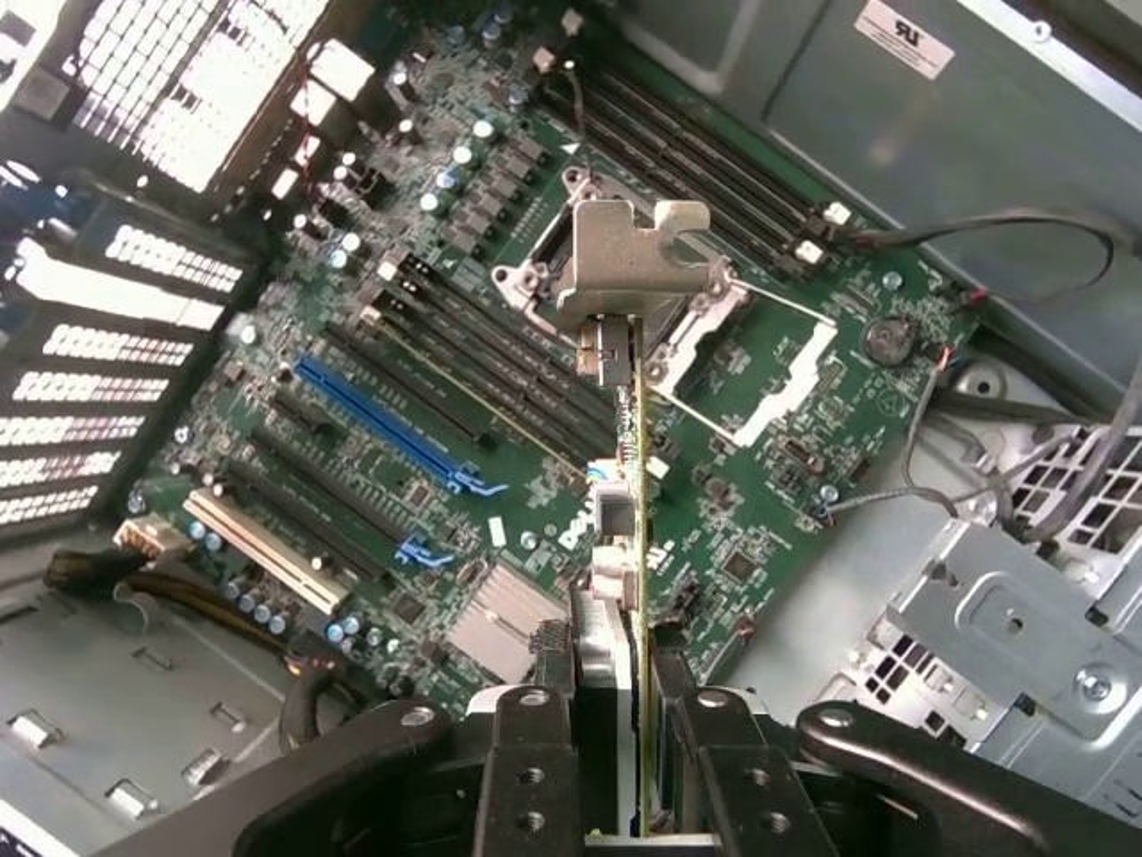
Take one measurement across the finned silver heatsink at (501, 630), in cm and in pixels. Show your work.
Actual size ≈ 4.5 cm
Opposite edges: (478, 664), (533, 585)
Apparent size = sqrt((533 - 478)^2 + (664 - 585)^2) = 96 px
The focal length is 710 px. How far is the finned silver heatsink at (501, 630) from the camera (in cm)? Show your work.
Depth = focal length * actual size / apparent size = 710 * 4.5 / 96 = 33.3 cm
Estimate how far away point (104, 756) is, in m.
0.231
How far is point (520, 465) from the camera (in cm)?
33.2
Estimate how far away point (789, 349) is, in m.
0.324
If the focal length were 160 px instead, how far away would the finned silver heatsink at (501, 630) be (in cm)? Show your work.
Depth = focal length * actual size / apparent size = 160 * 4.5 / 96 = 7.5 cm
